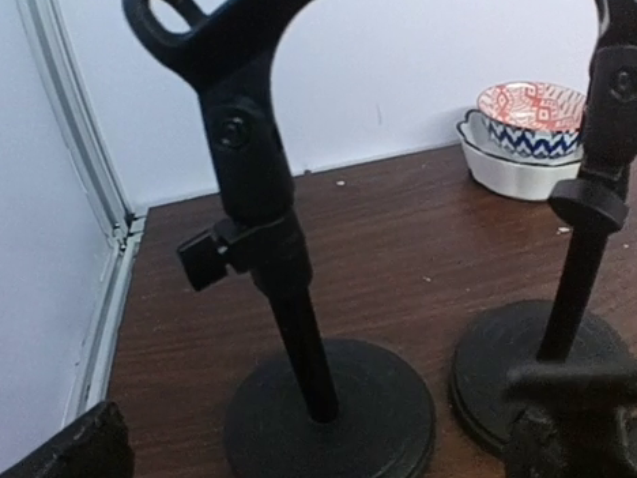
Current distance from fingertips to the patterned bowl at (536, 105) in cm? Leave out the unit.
43.8
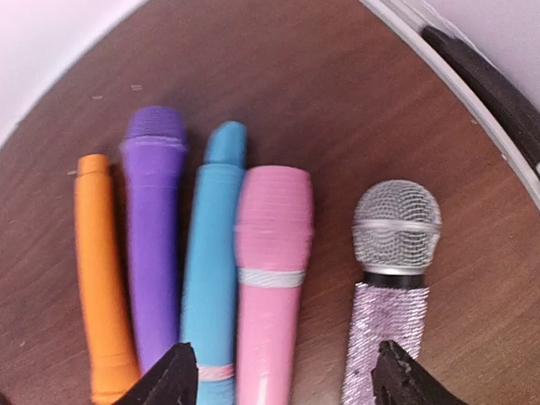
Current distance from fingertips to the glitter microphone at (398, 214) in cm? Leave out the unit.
9.8
